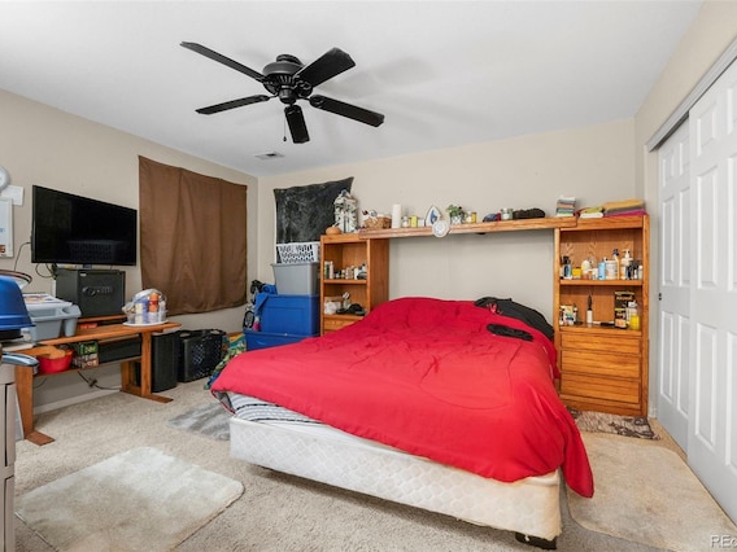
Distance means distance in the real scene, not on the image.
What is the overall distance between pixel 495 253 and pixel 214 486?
307cm

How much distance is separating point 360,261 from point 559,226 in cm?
223

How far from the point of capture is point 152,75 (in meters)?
2.47

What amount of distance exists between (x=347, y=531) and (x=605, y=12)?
293 centimetres

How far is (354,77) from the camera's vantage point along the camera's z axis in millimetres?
2422

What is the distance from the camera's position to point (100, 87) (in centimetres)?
264

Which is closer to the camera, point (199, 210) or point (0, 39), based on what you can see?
point (0, 39)

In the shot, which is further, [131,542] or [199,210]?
[199,210]

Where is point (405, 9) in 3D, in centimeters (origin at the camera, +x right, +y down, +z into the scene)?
(20, -142, 181)

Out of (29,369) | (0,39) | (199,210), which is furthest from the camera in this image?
(199,210)

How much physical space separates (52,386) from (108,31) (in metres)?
2.77

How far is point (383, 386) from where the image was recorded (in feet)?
5.15

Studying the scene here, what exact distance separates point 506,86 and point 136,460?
3.57 m

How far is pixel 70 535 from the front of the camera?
1.52 m

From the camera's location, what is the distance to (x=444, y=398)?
56.8 inches

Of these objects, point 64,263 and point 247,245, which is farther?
point 247,245

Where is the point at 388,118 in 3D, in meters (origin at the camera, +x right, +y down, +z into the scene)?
(0.19, -1.44, 3.10)

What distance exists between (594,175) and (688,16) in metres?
1.49

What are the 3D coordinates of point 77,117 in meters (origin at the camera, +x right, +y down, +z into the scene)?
(-2.59, -1.42, 3.12)

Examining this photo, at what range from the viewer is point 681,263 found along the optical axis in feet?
7.00

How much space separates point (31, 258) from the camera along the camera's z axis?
278 cm

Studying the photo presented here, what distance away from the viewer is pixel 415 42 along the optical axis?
206cm

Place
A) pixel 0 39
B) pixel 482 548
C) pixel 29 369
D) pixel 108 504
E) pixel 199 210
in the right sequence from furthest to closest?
1. pixel 199 210
2. pixel 29 369
3. pixel 0 39
4. pixel 108 504
5. pixel 482 548
